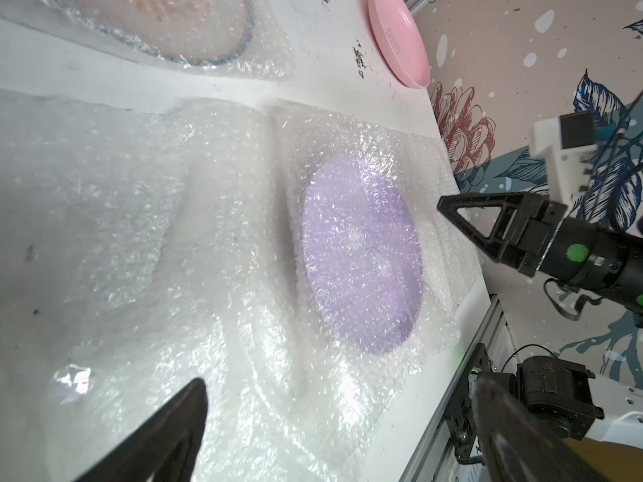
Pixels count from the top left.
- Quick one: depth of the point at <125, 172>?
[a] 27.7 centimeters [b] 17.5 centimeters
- b
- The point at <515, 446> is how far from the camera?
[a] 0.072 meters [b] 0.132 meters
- a
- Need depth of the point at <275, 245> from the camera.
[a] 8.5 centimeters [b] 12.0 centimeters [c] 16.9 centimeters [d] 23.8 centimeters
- d
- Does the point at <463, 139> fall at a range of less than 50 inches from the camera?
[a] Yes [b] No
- a
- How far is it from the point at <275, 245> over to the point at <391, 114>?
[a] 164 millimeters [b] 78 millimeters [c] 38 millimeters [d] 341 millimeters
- d
